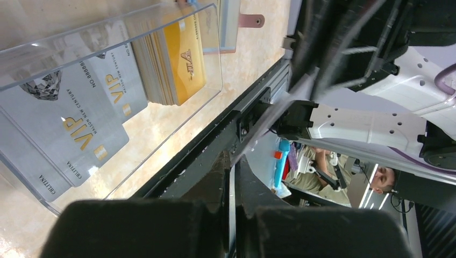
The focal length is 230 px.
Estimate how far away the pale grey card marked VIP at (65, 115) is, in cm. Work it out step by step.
Real span ≈ 5.5 cm
Edge pixels: (34, 144), (101, 84)
Span in pixels = √((101 − 34)² + (144 − 84)²) = 90 px
Distance from the camera = focal length × real span ÷ span in pixels = 230 × 5.5 ÷ 90 = 14.1 cm
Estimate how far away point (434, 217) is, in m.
3.381
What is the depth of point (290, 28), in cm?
71.8
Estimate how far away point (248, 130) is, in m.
0.544
